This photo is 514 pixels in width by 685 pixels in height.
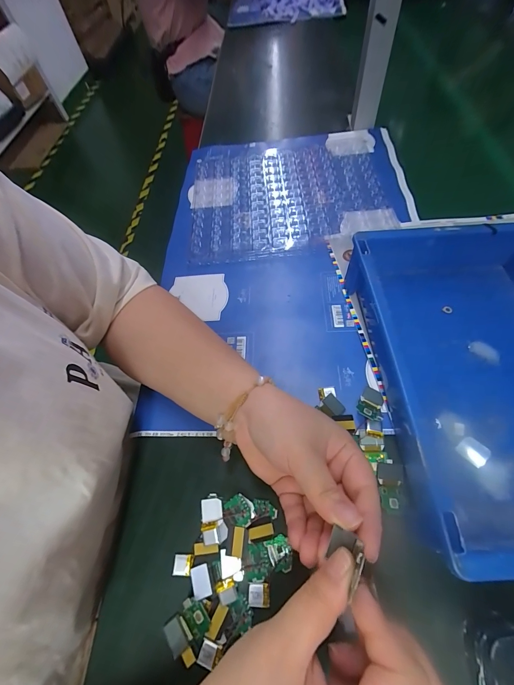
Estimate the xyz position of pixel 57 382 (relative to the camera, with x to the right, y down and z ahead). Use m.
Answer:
(-0.137, 0.027, 0.204)

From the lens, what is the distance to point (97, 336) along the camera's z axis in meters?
0.296

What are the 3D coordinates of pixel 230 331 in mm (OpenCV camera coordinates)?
(-32, -14, 360)

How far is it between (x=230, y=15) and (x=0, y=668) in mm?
1733

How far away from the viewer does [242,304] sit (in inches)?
15.12

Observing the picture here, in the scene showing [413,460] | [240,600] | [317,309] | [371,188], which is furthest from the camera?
[371,188]

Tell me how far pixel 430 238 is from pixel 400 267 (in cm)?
4.7

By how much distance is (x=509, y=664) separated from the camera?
17.6cm

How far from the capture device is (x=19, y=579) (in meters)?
0.160

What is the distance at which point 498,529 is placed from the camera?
0.230 m

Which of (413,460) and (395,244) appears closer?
(413,460)

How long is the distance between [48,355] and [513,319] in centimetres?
44.6

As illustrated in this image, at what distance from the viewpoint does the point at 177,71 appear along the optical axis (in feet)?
3.868

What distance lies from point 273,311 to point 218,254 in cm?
12.2

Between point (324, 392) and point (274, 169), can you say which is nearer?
point (324, 392)

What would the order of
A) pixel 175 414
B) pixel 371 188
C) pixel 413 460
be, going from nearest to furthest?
1. pixel 413 460
2. pixel 175 414
3. pixel 371 188

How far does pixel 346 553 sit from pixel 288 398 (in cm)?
10.7

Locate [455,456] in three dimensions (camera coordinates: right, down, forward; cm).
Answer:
(17.2, 9.9, 25.8)

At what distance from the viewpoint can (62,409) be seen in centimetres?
20.0

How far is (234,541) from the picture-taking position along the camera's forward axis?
0.248m

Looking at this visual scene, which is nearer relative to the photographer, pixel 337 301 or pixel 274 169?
pixel 337 301

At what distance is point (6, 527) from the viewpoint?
0.165 metres

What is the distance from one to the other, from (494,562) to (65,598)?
10.61 inches
